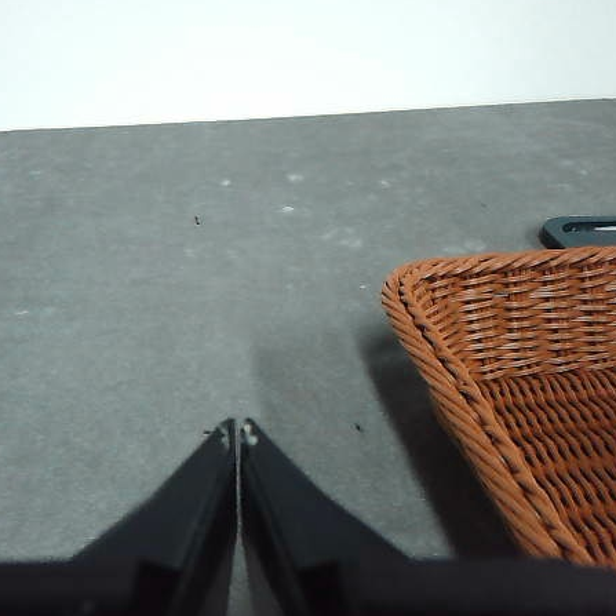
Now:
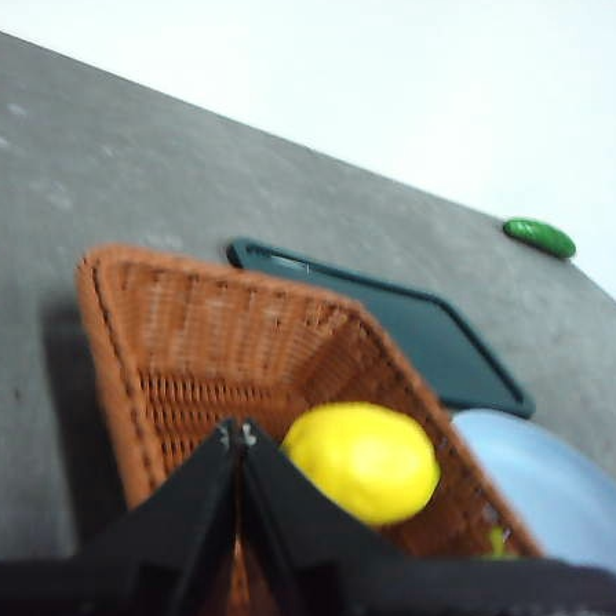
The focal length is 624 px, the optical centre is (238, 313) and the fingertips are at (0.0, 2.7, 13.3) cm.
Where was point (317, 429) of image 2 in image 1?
out of view
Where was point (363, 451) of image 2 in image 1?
out of view
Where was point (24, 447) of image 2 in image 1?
[379, 477]
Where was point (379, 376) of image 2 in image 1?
out of view
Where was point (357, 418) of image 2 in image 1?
out of view
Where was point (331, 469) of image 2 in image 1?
out of view
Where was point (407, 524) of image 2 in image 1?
out of view
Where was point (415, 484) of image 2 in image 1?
out of view
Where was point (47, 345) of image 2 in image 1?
[374, 375]
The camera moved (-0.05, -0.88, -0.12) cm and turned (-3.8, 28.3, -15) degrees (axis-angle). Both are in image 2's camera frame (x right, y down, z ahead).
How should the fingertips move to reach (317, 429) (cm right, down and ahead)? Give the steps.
Match in image 1: out of view, so can't triangulate
Depth ≈ 28.9 cm
Right of the camera = (x - centre x) × depth / focal length = (317 - 238) × 28.9 / 624 = 3.7 cm
Down from the camera = (y - centre y) × depth / focal length = (429 - 313) × 28.9 / 624 = 5.4 cm
Offset = (right, down, depth) - fingertips = (3.7, 5.4, 28.9) - (0.0, 2.7, 13.3) = (3.7, 2.7, 15.6) cm
Between the fingers? no
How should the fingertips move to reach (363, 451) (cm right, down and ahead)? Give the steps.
Match in image 1: out of view, so can't triangulate
Depth ≈ 27.9 cm
Right of the camera = (x - centre x) × depth / focal length = (363 - 238) × 27.9 / 624 = 5.6 cm
Down from the camera = (y - centre y) × depth / focal length = (451 - 313) × 27.9 / 624 = 6.2 cm
Offset = (right, down, depth) - fingertips = (5.6, 6.2, 27.9) - (0.0, 2.7, 13.3) = (5.6, 3.5, 14.6) cm
Between the fingers? no
